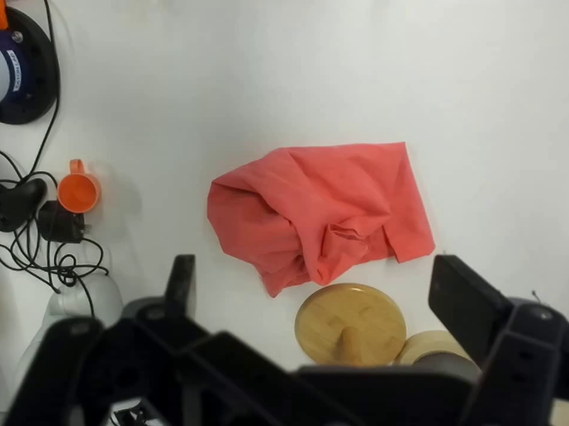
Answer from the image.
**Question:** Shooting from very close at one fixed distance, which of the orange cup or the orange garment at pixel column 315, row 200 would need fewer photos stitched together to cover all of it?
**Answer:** The orange cup.

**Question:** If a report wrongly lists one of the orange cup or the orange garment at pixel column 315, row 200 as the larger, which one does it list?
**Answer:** The orange cup.

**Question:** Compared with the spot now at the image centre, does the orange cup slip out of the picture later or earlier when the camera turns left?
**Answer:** Later.

